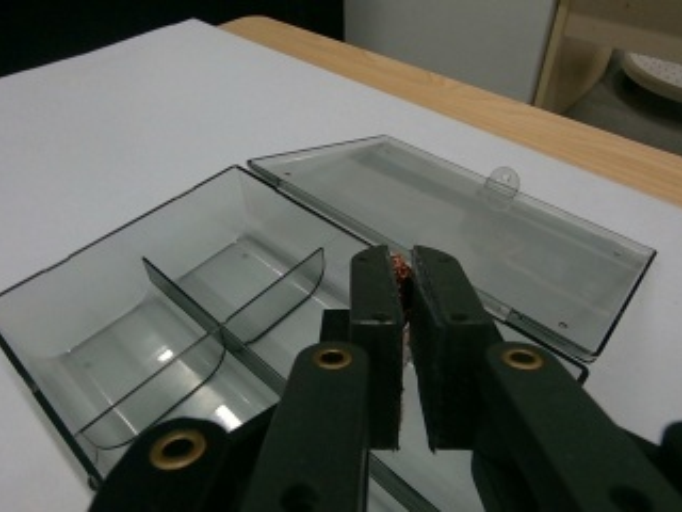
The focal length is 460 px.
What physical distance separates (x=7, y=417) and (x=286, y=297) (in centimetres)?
12.0

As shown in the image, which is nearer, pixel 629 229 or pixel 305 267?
pixel 305 267

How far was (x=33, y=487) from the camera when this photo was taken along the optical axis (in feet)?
0.560

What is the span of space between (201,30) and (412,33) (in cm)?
107.3

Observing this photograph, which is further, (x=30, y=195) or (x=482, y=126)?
(x=482, y=126)

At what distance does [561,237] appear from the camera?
0.800 ft

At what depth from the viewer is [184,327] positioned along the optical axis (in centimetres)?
21.6

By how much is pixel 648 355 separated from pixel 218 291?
200mm

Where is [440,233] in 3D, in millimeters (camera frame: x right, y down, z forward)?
(54, -12, 252)

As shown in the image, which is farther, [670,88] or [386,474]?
[670,88]

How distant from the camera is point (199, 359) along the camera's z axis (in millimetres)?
187

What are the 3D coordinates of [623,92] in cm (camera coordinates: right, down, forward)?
(103.8, -60.0, 164.7)

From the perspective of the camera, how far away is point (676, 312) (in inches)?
8.29

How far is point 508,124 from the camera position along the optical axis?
0.364m

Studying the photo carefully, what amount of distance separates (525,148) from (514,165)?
0.024m

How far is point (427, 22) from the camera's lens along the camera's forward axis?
1338mm

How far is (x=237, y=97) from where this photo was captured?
0.376m
